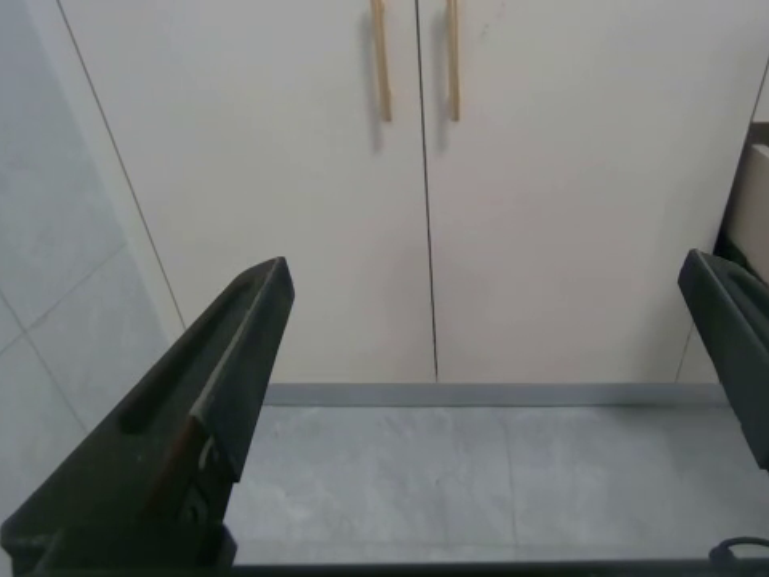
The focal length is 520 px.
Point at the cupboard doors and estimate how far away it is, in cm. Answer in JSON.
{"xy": [418, 177], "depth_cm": 70.4}
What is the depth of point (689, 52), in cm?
60.8
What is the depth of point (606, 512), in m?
0.845
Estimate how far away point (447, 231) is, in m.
0.751
